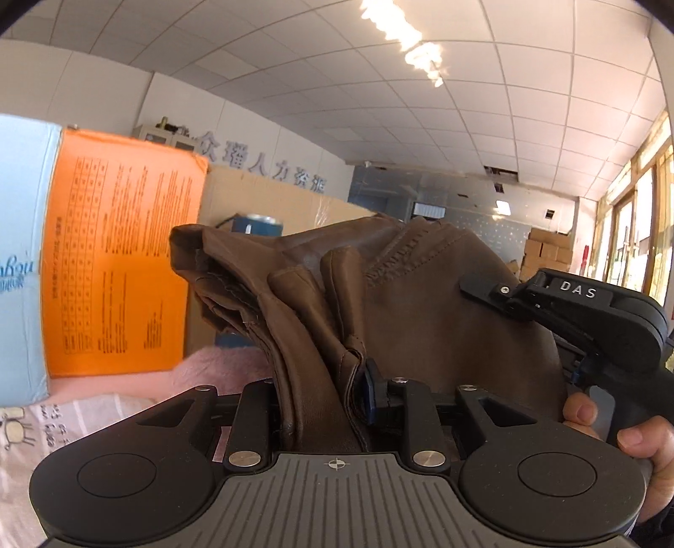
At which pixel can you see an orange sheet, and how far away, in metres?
(122, 265), 0.315 metres

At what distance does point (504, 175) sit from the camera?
4.404 m

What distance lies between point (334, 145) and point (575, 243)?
14.377ft

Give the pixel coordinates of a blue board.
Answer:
(21, 261)

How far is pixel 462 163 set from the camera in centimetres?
450.4

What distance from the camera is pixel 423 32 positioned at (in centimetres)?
173.4

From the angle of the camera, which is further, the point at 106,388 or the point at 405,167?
the point at 405,167

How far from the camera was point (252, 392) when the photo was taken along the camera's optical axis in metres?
0.089

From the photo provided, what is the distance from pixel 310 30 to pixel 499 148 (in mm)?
2838

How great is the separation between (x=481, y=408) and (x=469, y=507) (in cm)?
3.8

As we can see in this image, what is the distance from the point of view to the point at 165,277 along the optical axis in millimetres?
359

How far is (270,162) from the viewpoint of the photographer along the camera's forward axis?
467.0 cm

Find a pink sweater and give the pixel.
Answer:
[219, 370]

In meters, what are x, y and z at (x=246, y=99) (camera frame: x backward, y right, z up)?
(-3.652, -1.263, 2.630)

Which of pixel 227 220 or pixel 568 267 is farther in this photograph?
pixel 568 267

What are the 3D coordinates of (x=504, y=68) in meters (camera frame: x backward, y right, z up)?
(-1.848, 1.369, 1.823)

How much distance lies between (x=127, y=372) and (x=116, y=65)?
4.150m

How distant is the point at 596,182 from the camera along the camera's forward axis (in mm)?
3084

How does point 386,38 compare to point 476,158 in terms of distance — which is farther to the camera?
point 476,158

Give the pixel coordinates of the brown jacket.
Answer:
[404,303]

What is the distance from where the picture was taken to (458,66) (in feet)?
6.763
